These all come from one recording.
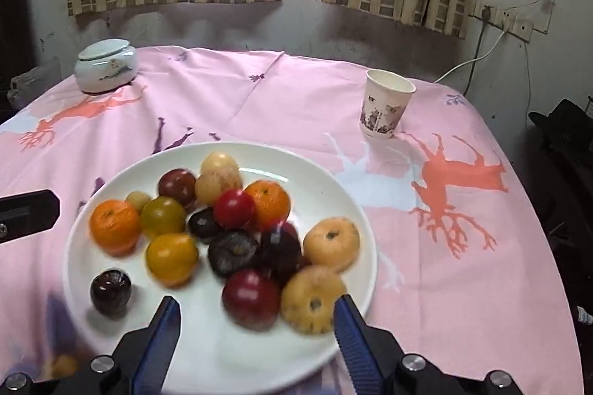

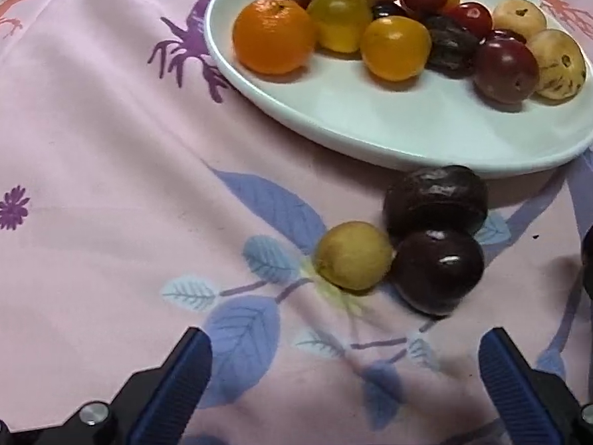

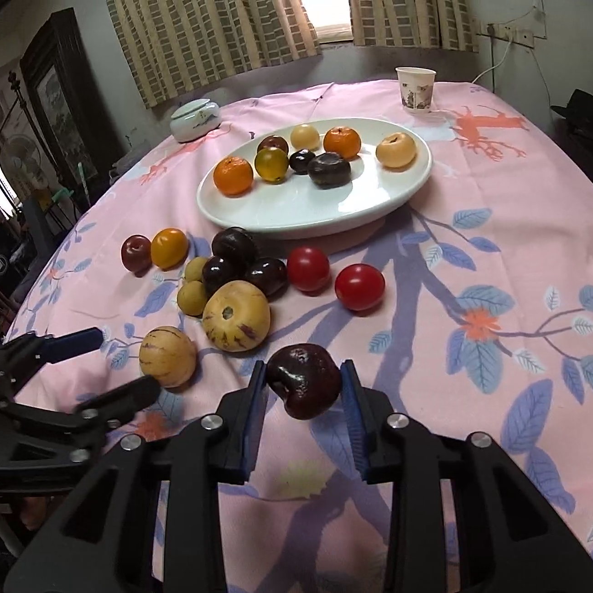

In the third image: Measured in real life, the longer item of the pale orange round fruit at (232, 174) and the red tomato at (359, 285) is the pale orange round fruit.
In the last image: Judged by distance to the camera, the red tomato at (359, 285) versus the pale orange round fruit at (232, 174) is closer.
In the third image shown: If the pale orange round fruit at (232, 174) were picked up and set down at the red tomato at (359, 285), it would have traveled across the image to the right.
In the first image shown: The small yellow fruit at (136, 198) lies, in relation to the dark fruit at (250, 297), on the left side of it in the image.
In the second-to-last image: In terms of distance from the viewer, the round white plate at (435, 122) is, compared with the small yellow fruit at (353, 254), farther.
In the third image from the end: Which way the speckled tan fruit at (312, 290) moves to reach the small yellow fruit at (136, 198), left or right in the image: left.
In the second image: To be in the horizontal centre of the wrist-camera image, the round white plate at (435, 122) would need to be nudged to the left.
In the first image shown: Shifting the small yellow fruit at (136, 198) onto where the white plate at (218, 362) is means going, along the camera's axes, 84 mm right, 118 mm down and 71 mm back.
